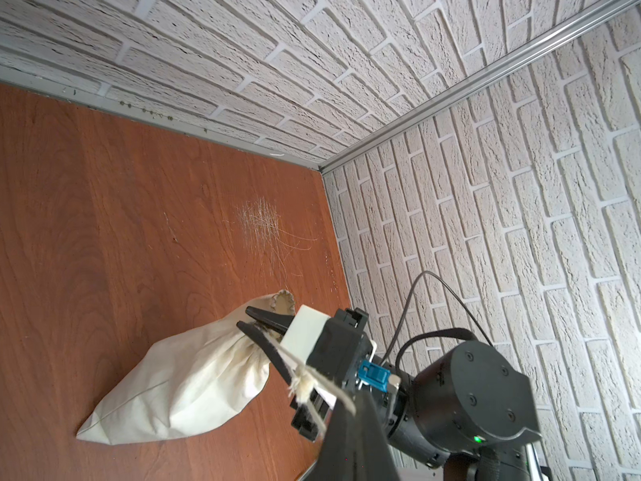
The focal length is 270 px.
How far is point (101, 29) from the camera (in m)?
0.367
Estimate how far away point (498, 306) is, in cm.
68.3
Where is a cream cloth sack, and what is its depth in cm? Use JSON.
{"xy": [199, 374], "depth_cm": 26.2}
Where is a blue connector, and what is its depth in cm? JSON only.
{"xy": [381, 373], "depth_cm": 19.6}
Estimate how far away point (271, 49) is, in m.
0.464
